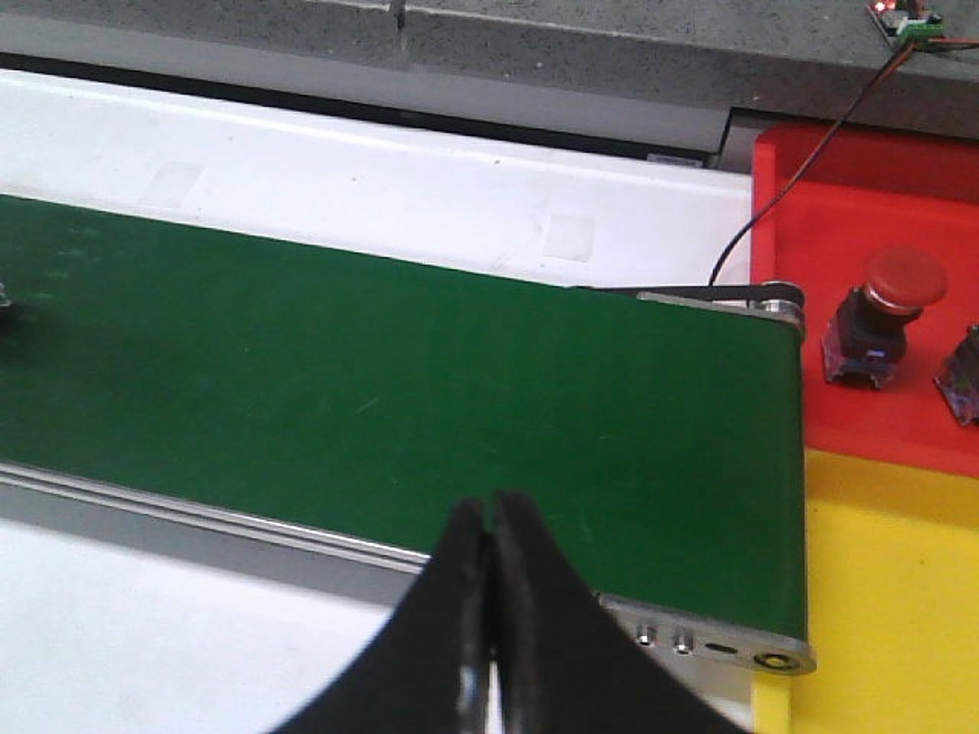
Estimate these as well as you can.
> The red button: how far in front of the fingers, along the direction the hand points? (Unit: mm)
~260 millimeters
> Is the red button found on the right side of the jaws from the camera's view? Return a boolean.
true
